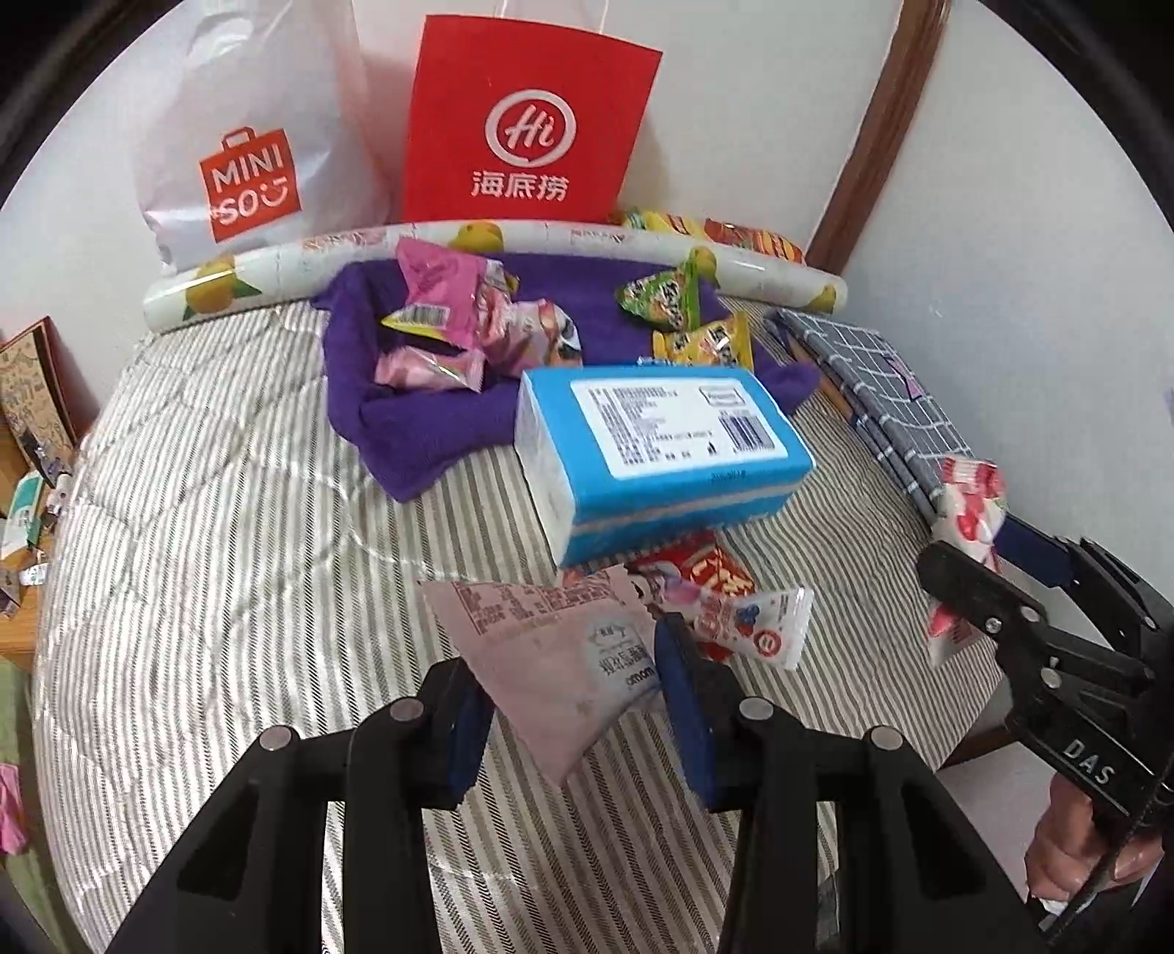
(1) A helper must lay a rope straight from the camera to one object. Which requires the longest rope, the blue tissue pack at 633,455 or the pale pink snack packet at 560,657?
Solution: the blue tissue pack
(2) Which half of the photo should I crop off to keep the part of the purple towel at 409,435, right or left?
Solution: right
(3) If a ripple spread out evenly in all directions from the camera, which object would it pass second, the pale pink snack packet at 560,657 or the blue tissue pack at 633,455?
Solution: the blue tissue pack
